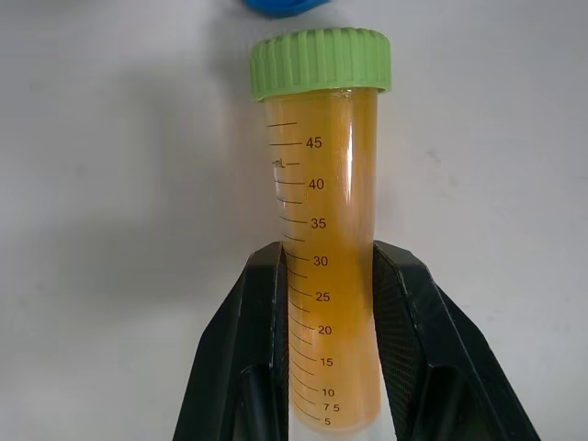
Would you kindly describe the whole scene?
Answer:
A graduated tube with an orange-yellow look and a ridged green cap is positioned between two black gripper fingers. The background is a pale, mostly plain surface, and part of a blue object shows at the top edge.
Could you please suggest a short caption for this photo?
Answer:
Green-capped tube between black gripper fingers
Which of pixel 382,256 and pixel 218,111 is at the greater distance from the camera? Use a full sentence.
Answer:
Comparing pixel 382,256 with pixel 218,111, the object at greater depth is pixel 218,111.
Depth reading at the yellow test tube at 322,211? No need to be exact. Use a full sentence.
Answer:
The distance from the camera to the yellow test tube at 322,211 is 3 inches.
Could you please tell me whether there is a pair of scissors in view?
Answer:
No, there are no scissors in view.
